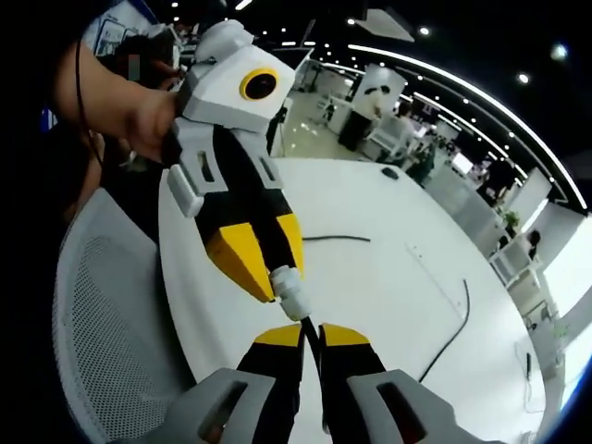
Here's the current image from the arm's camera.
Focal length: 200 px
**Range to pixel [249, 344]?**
~23.5 centimetres.

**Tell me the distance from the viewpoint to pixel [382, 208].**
~62.2 centimetres.

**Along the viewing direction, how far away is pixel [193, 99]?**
~7.9 centimetres.

